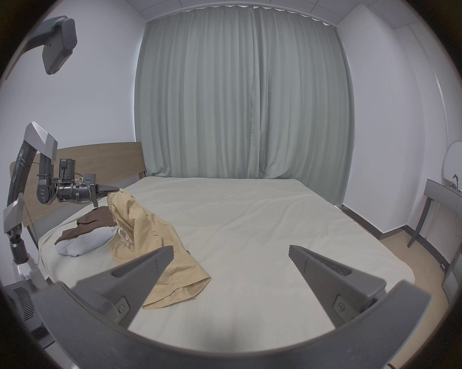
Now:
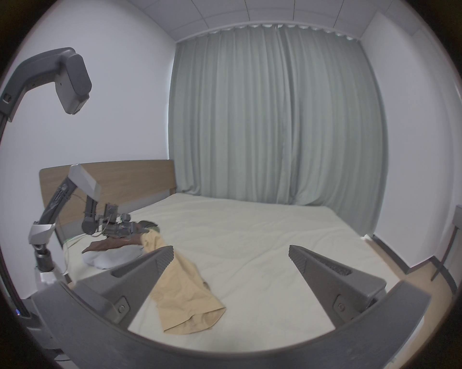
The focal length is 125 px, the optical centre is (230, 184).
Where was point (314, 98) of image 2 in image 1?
[282, 76]
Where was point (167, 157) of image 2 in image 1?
[134, 139]
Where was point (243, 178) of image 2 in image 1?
[214, 155]
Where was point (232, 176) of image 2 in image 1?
[202, 154]
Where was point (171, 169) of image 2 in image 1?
[139, 152]
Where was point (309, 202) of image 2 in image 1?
[278, 175]
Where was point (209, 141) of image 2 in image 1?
[177, 119]
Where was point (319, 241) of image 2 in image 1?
[290, 205]
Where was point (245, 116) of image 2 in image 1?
[214, 93]
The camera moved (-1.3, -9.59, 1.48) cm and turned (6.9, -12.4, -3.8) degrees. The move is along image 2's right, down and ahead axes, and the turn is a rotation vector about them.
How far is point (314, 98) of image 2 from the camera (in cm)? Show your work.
In image 1: (282, 76)
Lens distortion: too large to triangulate
Depth ~ 101.9 cm
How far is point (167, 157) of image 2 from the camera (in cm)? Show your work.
In image 1: (134, 139)
Lens distortion: too large to triangulate
Depth ~ 162.9 cm
